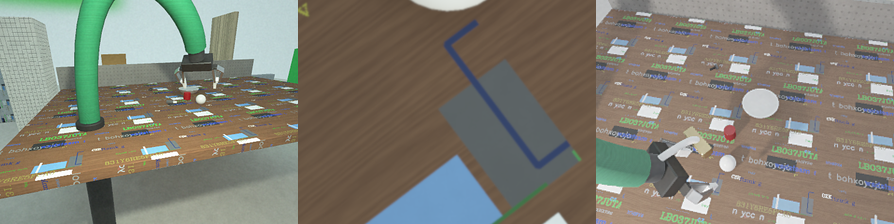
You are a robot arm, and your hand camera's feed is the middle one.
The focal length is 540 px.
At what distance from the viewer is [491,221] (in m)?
0.181

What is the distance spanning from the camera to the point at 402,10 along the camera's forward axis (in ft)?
0.591

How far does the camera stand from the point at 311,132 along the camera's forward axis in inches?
7.05

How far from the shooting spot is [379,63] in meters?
0.180
